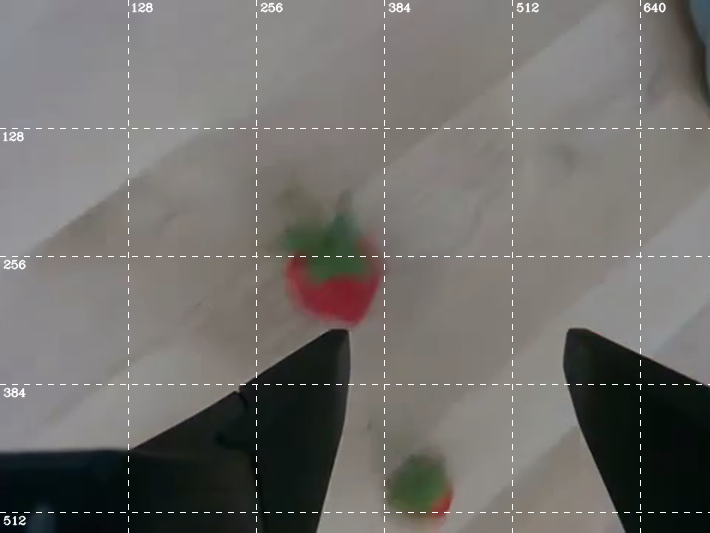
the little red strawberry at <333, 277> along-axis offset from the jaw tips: 1.6 inches
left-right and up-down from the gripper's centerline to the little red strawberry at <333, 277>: left 1.4 inches and up 0.1 inches
